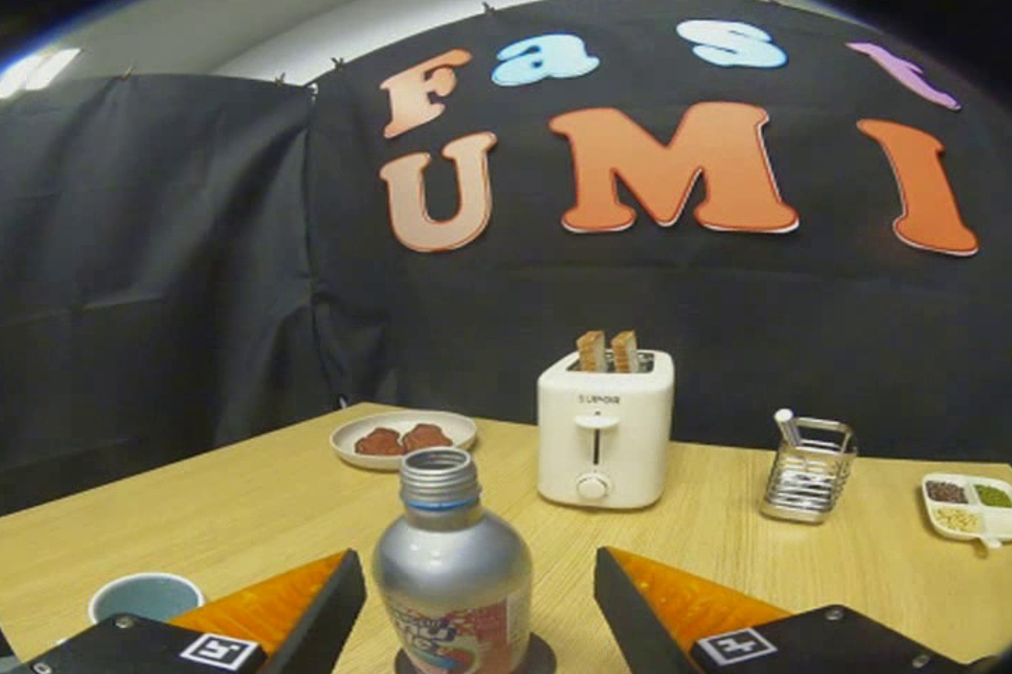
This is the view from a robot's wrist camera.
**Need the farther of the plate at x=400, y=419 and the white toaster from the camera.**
plate

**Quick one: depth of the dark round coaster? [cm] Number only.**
22.7

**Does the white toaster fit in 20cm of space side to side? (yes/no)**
Yes

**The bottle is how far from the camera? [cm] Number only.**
16.5

